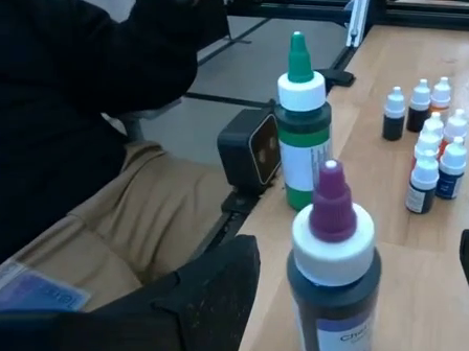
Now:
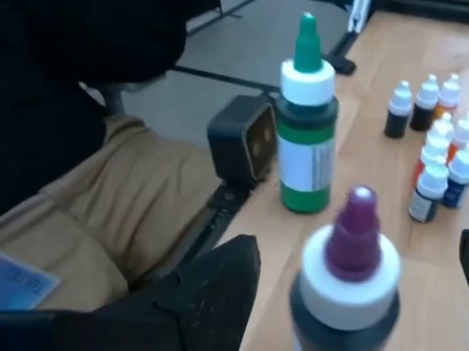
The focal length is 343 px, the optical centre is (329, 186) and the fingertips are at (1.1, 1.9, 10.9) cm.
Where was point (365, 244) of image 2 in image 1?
[339, 207]
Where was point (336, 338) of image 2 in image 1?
[326, 295]
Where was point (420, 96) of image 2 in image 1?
[413, 99]
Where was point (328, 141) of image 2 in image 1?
[324, 142]
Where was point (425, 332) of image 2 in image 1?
[422, 310]
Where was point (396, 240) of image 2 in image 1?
[393, 231]
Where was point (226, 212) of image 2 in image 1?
[239, 216]
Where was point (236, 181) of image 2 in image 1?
[245, 187]
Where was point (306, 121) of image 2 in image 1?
[302, 125]
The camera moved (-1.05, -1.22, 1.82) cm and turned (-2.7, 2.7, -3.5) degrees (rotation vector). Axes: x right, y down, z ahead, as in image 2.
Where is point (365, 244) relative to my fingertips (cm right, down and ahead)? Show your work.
In image 1: (339, 207)
Lens distortion: small
With the camera's turn undone = (339, 207) rotated by (2.7, -2.7, 3.5) degrees = (322, 191)
Shift in y = 191 - 244 = -53 px
Pixels from centre = 191 - 186 = 5 px
Depth = (focal length × move down - pixels from centre × move ahead) / shift = (343 × (-1.22) - 5 × 1.82) / (-53) = (-418.46 - 9.1) / (-53) = -427.56 / (-53) = 8.1 cm
Right of the camera = (x - centre x) × depth / focal length = (365 - 329) × 8.1 / 343 = 0.9 cm
Down from the camera = (y - centre y) × depth / focal length = (244 - 186) × 8.1 / 343 = 1.4 cm
From the fingertips = (right, down, depth) - fingertips = (0.9, 1.4, 8.1) - (1.1, 1.9, 10.9) = (-0.2, -0.5, -2.8) cm
Between the fingers? maybe
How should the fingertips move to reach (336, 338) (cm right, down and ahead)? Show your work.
In image 1: (326, 295)
Lens distortion: small
With the camera's turn undone = (326, 295) rotated by (2.7, -2.7, 3.5) degrees = (304, 277)
Shift in y = 277 - 338 = -61 px
Pixels from centre = 277 - 186 = 91 px
Depth = (focal length × move down - pixels from centre × move ahead) / shift = (343 × (-1.22) - 91 × 1.82) / (-61) = (-418.46 - 165.62) / (-61) = -584.08 / (-61) = 9.6 cm
Right of the camera = (x - centre x) × depth / focal length = (336 - 329) × 9.6 / 343 = 0.2 cm
Down from the camera = (y - centre y) × depth / focal length = (338 - 186) × 9.6 / 343 = 4.3 cm
From the fingertips = (right, down, depth) - fingertips = (0.2, 4.3, 9.6) - (1.1, 1.9, 10.9) = (-0.9, 2.4, -1.3) cm
Between the fingers? no
